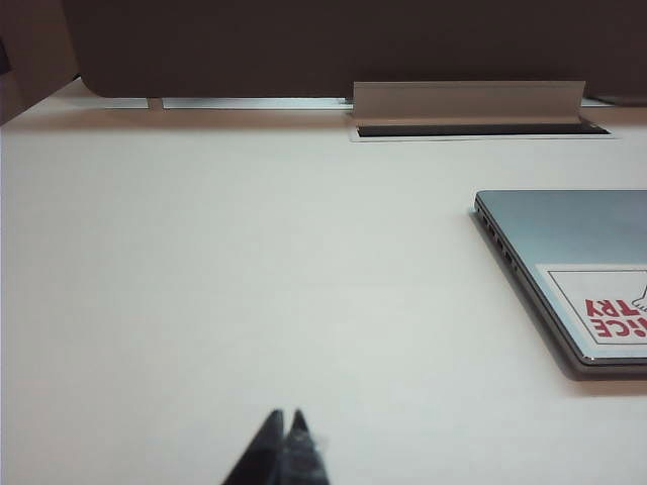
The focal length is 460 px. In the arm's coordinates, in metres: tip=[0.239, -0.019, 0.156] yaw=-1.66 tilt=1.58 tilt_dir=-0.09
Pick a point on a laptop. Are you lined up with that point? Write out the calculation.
Laptop: pixel (566, 232)
Going straight down, the gripper lands: below the image
Error right in the image: about 0.208 m
Error up in the image: about 0.288 m
Image right, in the arm's axes = (cos(yaw), sin(yaw)) = (cos(-1.66), sin(-1.66)) = (-0.089, -0.996)
Image up, in the arm's axes = (-sin(yaw), cos(yaw)) = (0.996, -0.089)
Move = error right * image right + error up * image up = 0.208 * (-0.089, -0.996) + 0.288 * (0.996, -0.089) = (0.268, -0.233) m
Target = tip + move = (0.239, -0.019) + (0.268, -0.233) = (0.507, -0.252) m
Length of the move = sqrt(0.268^2 + (-0.233)^2) = 0.355 m
Lined up (within 0.02 m)? 0.355 >= 0.02, so no
